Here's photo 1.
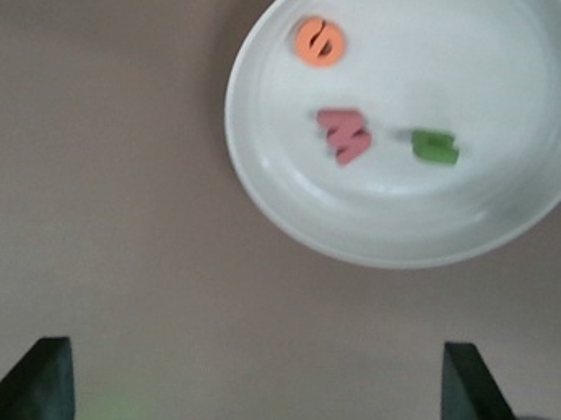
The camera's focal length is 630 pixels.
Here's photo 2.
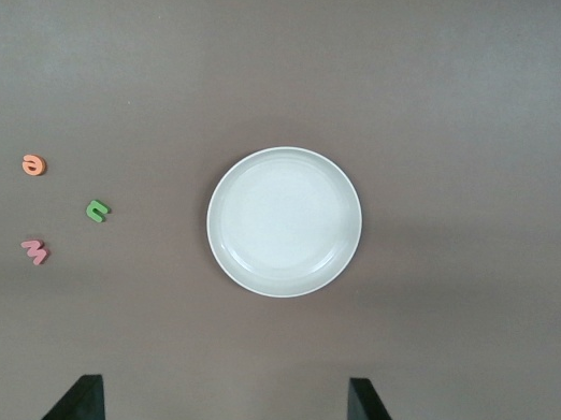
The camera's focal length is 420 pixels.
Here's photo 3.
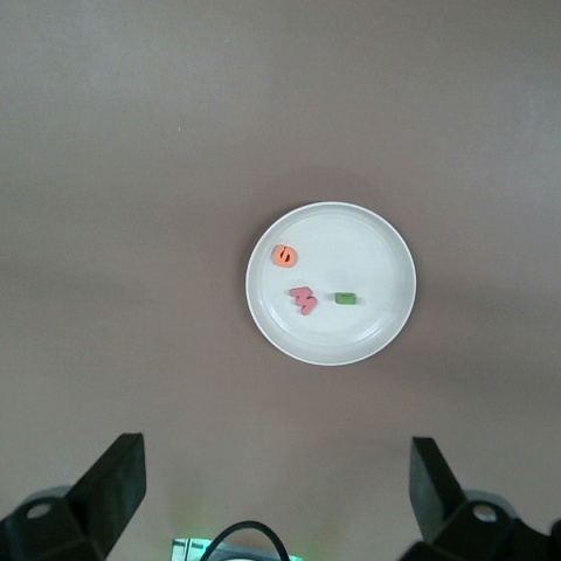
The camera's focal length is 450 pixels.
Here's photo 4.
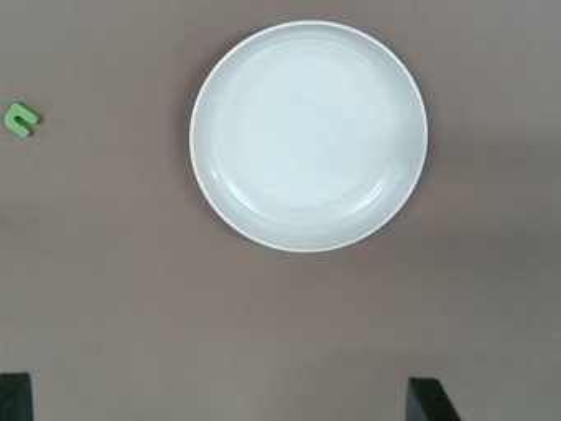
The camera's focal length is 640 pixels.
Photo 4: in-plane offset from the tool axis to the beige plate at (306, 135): 4.8 centimetres right, 3.6 centimetres up
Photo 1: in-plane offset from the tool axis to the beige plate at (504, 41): 11.6 centimetres right, 8.4 centimetres up
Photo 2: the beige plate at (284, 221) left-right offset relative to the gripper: 5.0 centimetres right
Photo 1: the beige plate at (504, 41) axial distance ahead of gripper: 17.3 centimetres
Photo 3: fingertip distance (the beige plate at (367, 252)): 39.0 centimetres
